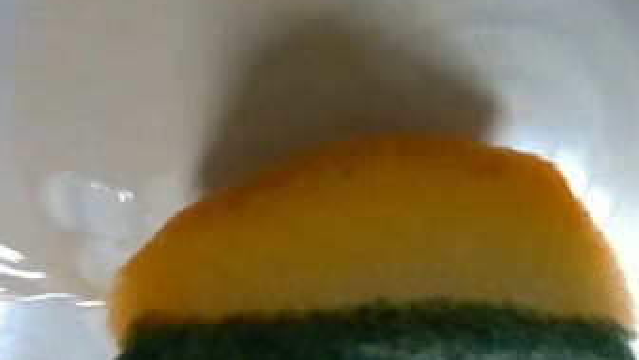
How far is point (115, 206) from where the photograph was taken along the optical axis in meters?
0.087

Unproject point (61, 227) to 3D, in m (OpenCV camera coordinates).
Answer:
(-0.036, 0.007, 0.088)

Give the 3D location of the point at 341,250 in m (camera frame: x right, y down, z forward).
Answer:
(0.003, 0.008, 0.069)

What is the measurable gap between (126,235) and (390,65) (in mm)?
44

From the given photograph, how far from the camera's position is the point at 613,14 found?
82mm

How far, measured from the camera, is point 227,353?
66 millimetres

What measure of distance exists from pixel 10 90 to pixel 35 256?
0.97 inches

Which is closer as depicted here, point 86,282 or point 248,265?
point 248,265

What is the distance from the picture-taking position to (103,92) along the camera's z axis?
8.0 centimetres

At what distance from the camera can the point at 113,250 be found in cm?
9.0

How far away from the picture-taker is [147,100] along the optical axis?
0.264 feet

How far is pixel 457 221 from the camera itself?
0.233ft

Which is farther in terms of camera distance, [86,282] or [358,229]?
[86,282]

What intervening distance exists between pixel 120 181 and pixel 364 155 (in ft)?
0.110

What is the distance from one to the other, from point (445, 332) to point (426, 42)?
3.7 centimetres

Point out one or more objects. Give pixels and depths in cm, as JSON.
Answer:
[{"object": "yellow-and-green sponge", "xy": [379, 326], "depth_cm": 6.3}]

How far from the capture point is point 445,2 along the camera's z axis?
0.255 feet
